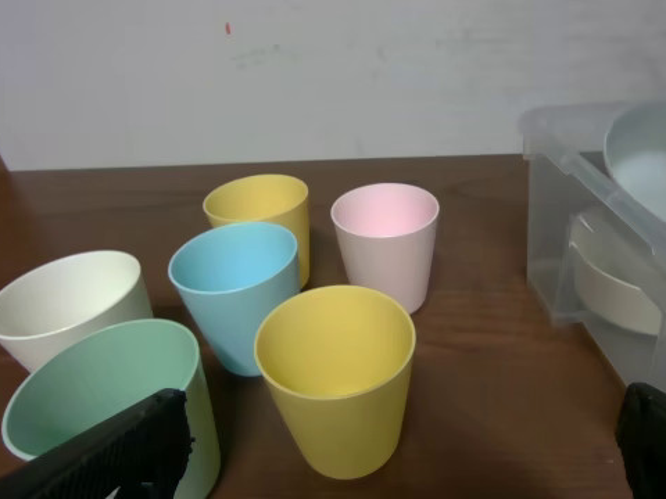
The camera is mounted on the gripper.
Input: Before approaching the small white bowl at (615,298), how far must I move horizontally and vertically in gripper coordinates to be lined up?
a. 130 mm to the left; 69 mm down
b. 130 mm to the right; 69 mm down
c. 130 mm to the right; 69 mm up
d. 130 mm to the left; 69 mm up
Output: b
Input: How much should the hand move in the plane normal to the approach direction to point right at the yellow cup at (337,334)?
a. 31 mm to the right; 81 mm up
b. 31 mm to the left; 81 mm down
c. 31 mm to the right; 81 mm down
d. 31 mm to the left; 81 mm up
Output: b
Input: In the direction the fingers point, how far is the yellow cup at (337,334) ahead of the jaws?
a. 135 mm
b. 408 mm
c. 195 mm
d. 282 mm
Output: a
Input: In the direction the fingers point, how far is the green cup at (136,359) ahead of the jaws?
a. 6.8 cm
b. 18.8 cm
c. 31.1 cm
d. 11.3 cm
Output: d
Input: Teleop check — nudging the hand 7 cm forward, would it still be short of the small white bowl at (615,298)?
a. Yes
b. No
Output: a
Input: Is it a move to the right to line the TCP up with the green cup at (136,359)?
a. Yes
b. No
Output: b
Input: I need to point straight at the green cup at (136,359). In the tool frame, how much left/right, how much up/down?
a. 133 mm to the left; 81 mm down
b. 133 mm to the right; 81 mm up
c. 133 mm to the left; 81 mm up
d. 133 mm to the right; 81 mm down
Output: a
